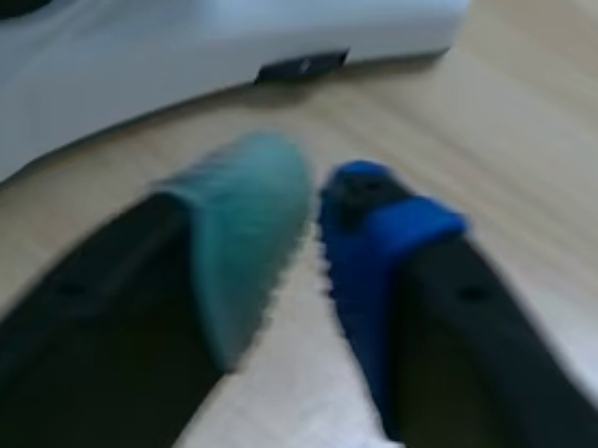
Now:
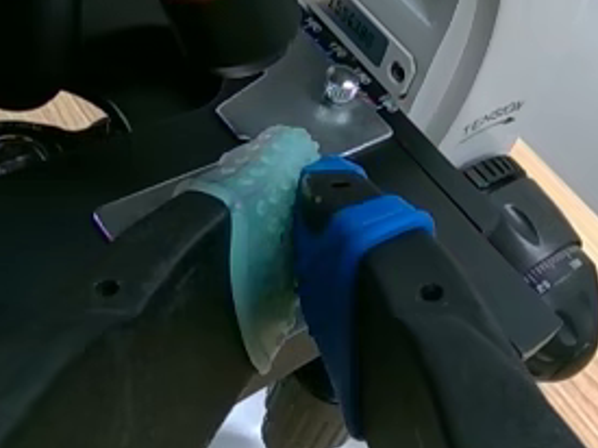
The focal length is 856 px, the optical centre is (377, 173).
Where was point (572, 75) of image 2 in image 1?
out of view
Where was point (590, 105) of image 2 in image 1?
out of view
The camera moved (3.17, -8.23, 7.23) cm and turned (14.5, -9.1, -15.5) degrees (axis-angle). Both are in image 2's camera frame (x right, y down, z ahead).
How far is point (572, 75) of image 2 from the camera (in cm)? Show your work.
In image 1: out of view, so can't triangulate
Estimated depth ~ 119.5 cm
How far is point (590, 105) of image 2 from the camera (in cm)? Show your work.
In image 1: out of view, so can't triangulate
Estimated depth ~ 123.0 cm
